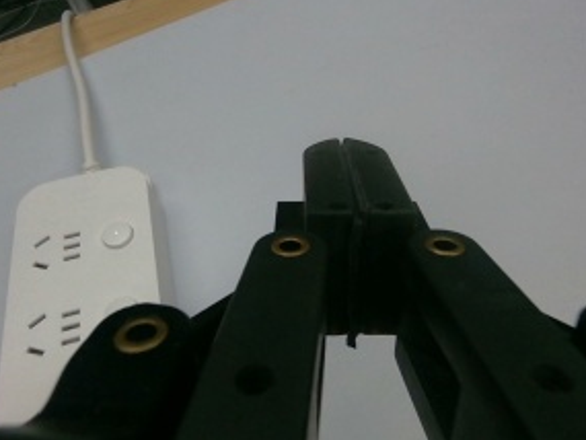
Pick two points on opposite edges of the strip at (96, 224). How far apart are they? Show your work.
Real size ~ 7.4 cm
Edges: (15, 216), (154, 231)
Size in pixels = sqrt((154 - 15)**2 + (231 - 216)**2) = 140 px
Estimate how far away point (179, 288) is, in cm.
23.8
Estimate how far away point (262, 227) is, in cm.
26.2
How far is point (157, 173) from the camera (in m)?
0.288
